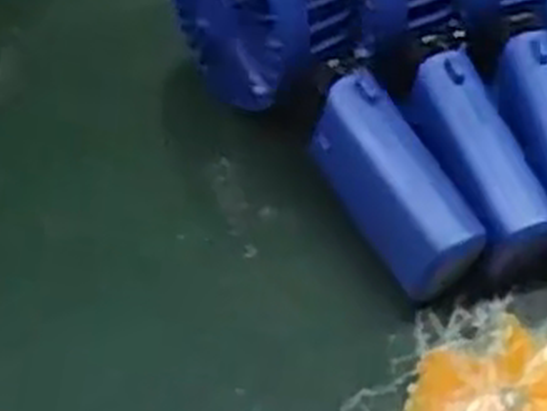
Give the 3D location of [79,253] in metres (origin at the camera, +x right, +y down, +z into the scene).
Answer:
(-0.074, 0.018, 0.436)

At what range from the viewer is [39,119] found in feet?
1.576

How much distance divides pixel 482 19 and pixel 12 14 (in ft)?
0.717

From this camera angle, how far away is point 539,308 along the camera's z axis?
1.394ft

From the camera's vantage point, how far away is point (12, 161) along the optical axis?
1.515 feet

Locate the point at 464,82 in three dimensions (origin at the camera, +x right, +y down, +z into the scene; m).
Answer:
(0.073, -0.047, 0.420)

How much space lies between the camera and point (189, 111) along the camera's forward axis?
1.563 feet

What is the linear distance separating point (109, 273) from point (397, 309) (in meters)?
0.111

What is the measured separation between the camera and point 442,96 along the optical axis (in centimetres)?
41.7

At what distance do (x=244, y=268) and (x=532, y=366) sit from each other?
11.6cm

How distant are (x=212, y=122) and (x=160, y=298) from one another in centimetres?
8.4

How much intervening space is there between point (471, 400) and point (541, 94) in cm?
11.9

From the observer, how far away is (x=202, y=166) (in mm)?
460

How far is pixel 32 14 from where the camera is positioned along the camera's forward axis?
1.692 ft

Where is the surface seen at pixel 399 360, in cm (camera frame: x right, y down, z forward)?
(4.7, 5.7, 41.2)

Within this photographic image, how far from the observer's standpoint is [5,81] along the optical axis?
49.3 centimetres

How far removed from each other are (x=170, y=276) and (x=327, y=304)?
61mm

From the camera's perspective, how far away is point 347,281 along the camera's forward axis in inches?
16.87
